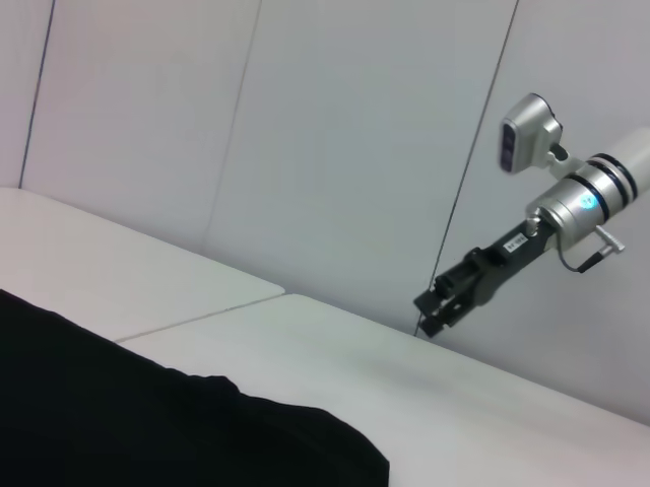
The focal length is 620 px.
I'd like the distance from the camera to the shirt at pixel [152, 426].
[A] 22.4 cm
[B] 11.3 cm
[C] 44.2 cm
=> [C]
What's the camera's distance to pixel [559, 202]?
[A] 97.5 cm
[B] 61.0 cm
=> [B]
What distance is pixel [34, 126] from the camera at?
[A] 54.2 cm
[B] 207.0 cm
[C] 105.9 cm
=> [C]
